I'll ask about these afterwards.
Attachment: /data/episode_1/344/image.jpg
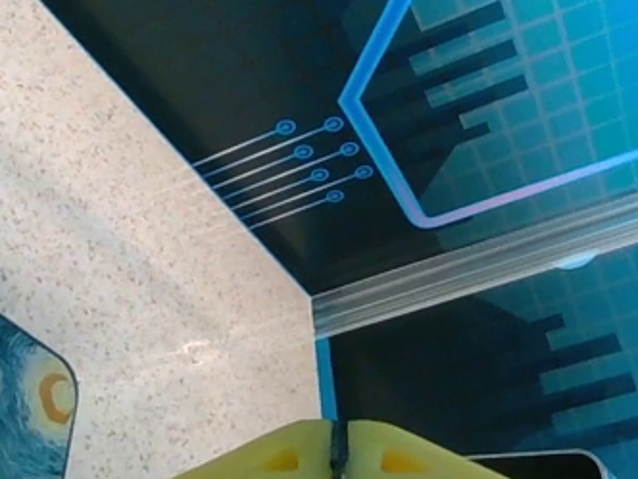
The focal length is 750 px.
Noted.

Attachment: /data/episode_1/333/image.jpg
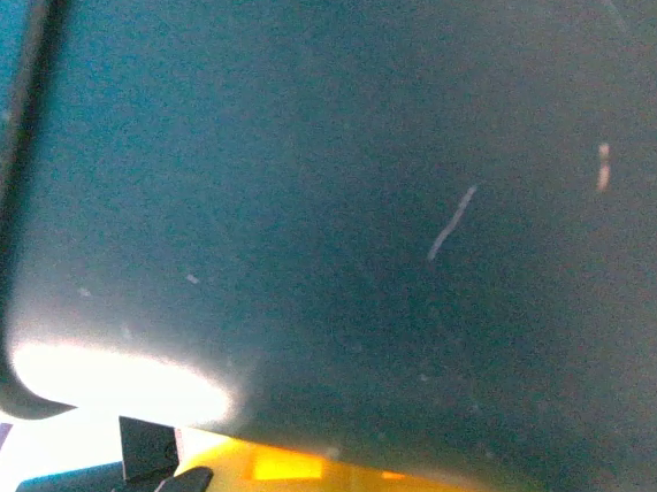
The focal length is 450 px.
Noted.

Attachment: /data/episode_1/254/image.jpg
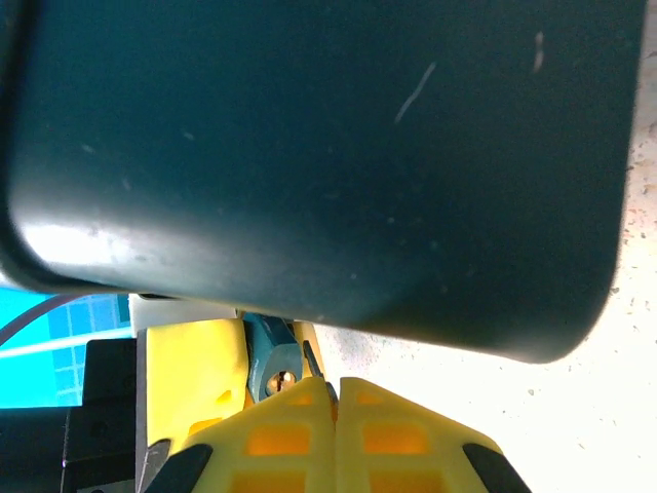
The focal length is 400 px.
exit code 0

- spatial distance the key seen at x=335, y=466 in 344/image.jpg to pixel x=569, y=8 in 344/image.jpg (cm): 59
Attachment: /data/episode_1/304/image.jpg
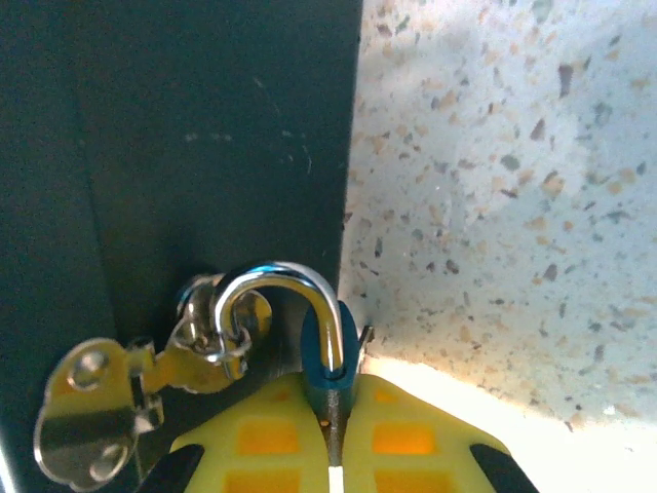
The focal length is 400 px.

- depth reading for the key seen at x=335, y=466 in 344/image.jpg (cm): 8
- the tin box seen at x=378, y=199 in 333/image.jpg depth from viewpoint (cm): 7
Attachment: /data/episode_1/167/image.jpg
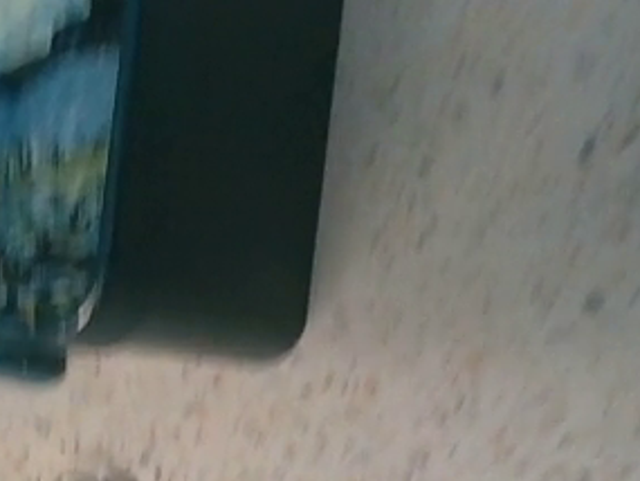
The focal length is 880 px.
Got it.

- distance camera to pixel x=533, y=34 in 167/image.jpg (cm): 20
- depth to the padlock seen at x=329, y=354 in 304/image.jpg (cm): 8
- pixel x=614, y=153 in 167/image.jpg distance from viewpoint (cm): 18
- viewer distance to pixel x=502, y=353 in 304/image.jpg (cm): 9
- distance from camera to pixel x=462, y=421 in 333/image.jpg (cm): 6
